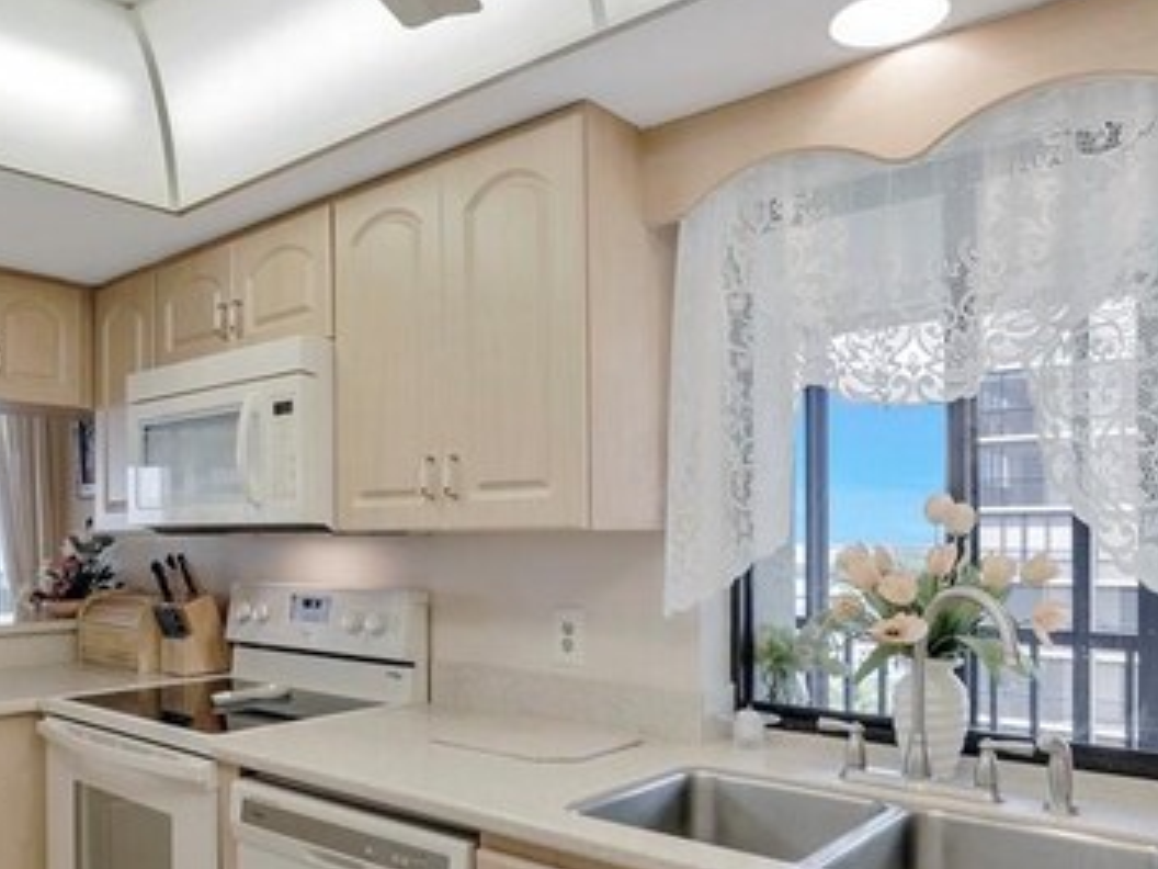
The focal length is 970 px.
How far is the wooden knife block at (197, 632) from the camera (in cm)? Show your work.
Endpoints: (197, 595), (196, 676)
Actual size ≈ 24.3 cm
Size in pixels = √((197 - 196)² + (676 - 595)²) = 81 px
Distance = focal length · actual size / size in pixels = 970 · 24.3 / 81 = 291.0 cm
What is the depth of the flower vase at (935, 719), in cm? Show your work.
Endpoints: (935, 658), (935, 778)
Actual size ≈ 20.7 cm
Size in pixels = 778 - 658 = 120 px
Distance = focal length · actual size / size in pixels = 970 · 20.7 / 120 = 167.3 cm
